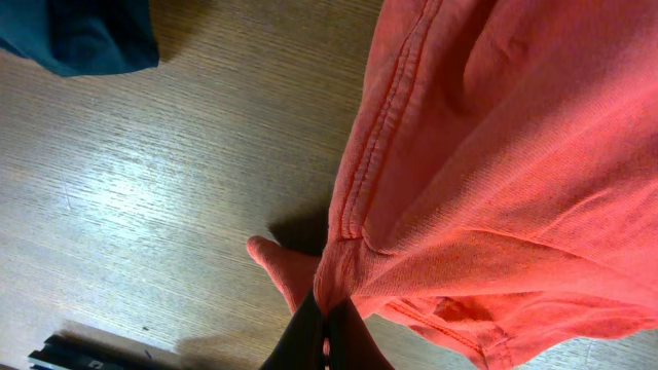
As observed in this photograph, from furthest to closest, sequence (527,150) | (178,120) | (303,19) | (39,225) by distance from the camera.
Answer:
(39,225), (178,120), (303,19), (527,150)

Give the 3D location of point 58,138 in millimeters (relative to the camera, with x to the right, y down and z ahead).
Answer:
(-164, -28, 198)

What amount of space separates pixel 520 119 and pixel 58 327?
0.353 meters

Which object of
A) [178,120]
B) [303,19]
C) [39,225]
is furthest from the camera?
[39,225]

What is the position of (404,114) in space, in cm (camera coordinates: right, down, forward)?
(2.9, -2.8, 13.0)

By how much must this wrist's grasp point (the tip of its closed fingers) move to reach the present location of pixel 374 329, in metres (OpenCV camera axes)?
(0.031, 0.063, 0.128)

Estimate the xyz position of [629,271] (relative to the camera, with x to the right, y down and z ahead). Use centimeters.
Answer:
(15.2, 4.4, 16.8)

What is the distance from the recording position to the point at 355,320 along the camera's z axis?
0.236 feet

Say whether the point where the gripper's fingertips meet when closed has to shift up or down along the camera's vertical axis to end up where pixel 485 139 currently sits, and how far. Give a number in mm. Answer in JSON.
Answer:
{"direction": "up", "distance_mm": 52}

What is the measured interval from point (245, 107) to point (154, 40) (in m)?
0.055

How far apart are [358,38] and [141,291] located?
0.735 ft

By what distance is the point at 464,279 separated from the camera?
0.165 m

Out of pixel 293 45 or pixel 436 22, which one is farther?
pixel 293 45

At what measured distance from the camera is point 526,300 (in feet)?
0.598

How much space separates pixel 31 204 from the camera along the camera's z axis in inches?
8.69

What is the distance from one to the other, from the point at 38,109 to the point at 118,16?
9.6cm

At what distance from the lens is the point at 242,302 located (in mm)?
230

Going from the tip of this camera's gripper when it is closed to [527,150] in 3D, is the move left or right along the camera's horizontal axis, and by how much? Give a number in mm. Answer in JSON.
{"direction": "right", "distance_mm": 77}

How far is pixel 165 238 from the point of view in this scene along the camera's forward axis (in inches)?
8.56

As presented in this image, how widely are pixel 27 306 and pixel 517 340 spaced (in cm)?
35.8

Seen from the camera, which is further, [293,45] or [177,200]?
[177,200]

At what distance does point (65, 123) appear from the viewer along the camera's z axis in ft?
0.637

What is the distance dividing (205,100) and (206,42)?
29 millimetres

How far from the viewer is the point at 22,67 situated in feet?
0.603

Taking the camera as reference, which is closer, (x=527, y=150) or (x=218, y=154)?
(x=527, y=150)

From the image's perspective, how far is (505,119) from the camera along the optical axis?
128mm

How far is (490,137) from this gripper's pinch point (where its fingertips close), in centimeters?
8.9
